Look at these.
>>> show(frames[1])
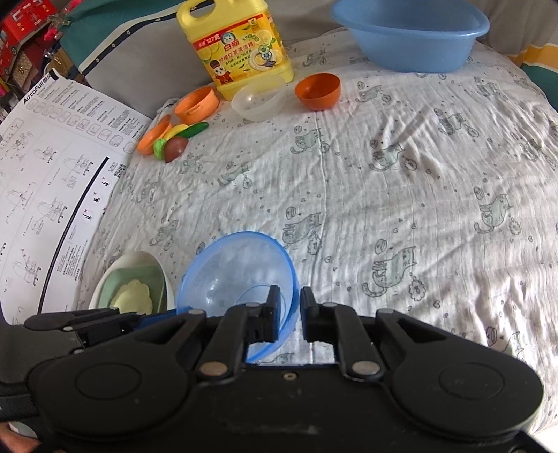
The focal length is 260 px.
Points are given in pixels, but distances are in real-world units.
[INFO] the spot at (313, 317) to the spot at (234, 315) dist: 32 millimetres
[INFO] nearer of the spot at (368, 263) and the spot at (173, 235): the spot at (368, 263)
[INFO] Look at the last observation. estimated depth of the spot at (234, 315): 87 millimetres
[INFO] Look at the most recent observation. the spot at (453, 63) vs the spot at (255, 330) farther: the spot at (453, 63)
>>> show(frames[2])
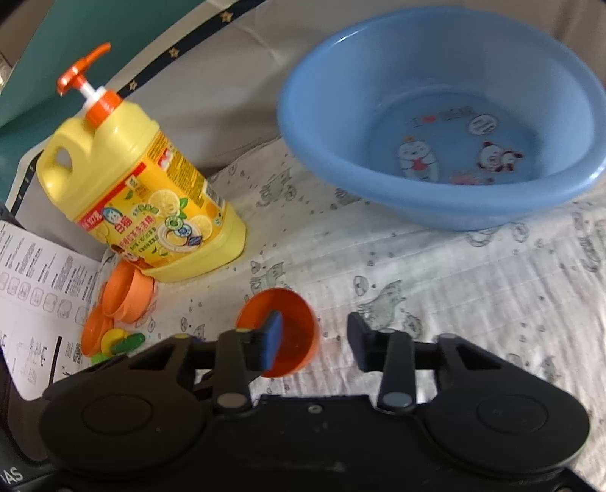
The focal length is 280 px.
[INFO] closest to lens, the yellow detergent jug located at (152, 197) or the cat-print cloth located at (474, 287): the cat-print cloth
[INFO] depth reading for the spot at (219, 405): 53 millimetres
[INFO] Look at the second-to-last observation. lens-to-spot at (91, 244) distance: 440 millimetres
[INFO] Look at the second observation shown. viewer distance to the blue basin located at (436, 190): 122 millimetres
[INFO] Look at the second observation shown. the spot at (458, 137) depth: 240 millimetres
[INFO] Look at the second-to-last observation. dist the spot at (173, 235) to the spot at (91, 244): 298 millimetres
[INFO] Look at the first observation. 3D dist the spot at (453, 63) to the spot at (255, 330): 441 millimetres
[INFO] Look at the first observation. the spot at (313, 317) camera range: 99 millimetres
